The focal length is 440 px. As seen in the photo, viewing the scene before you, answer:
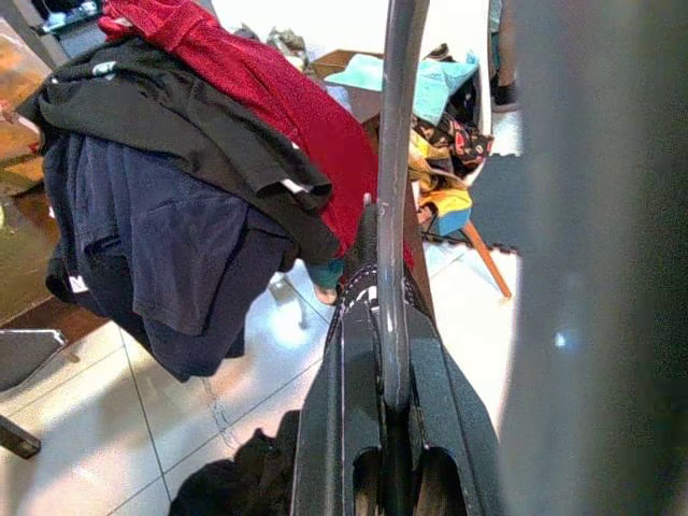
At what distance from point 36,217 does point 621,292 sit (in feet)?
2.650

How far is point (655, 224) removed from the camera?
7.7 centimetres

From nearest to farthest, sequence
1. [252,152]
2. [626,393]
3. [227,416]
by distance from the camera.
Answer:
[626,393] < [252,152] < [227,416]

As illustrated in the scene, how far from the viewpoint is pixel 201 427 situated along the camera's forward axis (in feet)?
3.654

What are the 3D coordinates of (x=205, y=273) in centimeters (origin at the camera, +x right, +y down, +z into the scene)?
(-13.8, 2.3, 44.5)

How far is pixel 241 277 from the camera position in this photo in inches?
18.16

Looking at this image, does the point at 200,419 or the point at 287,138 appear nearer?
the point at 287,138

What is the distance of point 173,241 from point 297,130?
7.29 inches

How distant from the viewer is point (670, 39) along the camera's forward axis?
0.195 feet

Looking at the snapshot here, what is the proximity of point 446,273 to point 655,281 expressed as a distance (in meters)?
1.172

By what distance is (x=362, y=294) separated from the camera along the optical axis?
10.3 centimetres

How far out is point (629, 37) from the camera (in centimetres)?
6.7

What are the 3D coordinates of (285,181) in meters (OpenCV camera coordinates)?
(-0.060, -0.074, 0.466)

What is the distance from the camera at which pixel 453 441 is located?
66mm

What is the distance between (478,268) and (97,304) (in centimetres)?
96.5

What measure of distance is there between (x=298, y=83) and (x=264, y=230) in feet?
0.630

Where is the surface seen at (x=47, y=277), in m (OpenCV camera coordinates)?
(-0.304, 0.028, 0.453)

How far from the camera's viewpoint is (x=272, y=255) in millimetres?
480

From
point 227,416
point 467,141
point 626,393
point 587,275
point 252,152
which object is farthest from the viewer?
point 227,416

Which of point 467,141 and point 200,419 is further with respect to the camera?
point 200,419

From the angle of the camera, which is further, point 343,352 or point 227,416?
point 227,416

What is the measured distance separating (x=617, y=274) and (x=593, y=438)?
0.113ft

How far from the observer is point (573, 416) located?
0.071m
